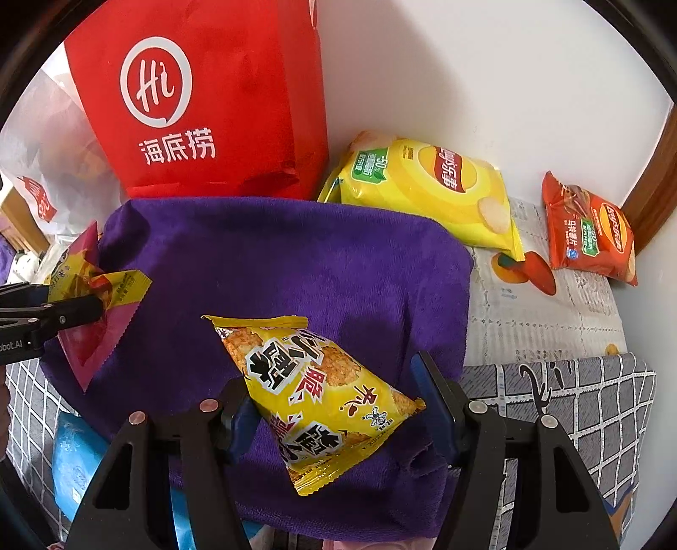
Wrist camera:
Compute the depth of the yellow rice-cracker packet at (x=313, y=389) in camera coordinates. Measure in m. It's roughly 0.083m from the lens.
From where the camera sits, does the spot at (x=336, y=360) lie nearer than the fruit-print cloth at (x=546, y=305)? yes
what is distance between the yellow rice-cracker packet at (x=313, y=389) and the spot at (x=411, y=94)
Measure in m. approx 0.264m
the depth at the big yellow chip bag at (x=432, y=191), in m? Its depth is about 0.197m.
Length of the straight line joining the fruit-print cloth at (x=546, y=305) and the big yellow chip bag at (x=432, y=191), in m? 0.149m or so.
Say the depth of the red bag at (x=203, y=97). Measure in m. It's 0.124m away.
